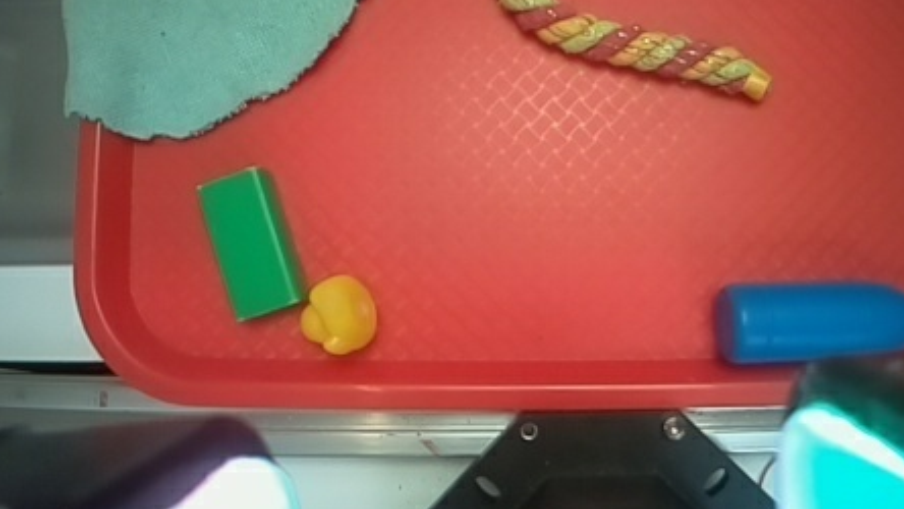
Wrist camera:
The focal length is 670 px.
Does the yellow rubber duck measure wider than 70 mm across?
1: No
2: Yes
1
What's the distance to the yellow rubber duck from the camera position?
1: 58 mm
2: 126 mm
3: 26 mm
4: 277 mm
4
